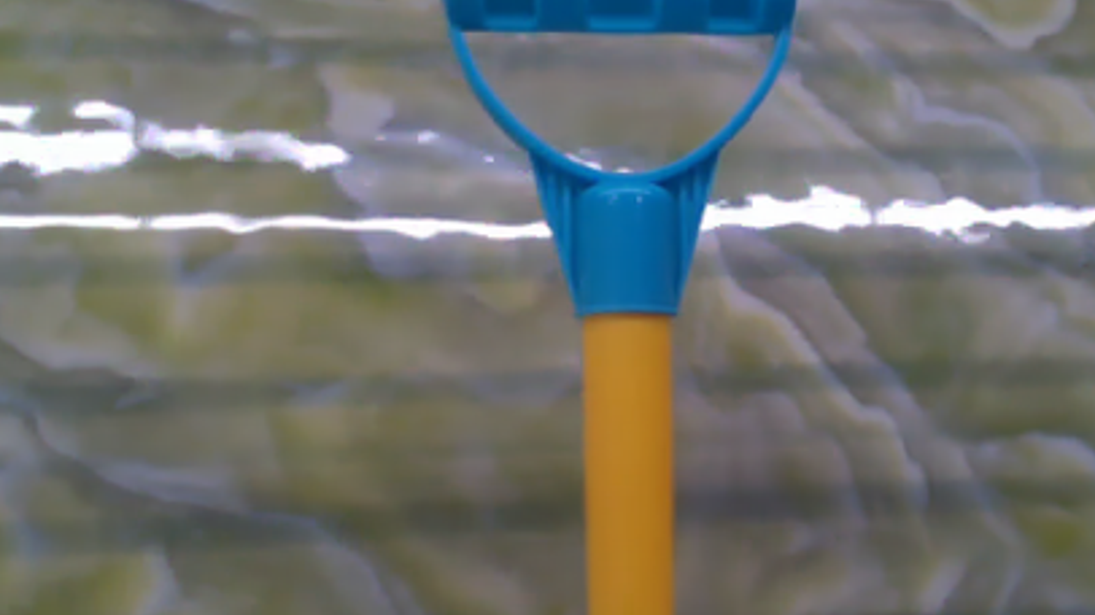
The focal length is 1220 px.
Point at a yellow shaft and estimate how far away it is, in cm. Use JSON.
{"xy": [629, 381], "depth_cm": 15.8}
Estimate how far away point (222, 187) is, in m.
0.37
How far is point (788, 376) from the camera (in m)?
0.38
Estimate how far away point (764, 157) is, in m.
0.41
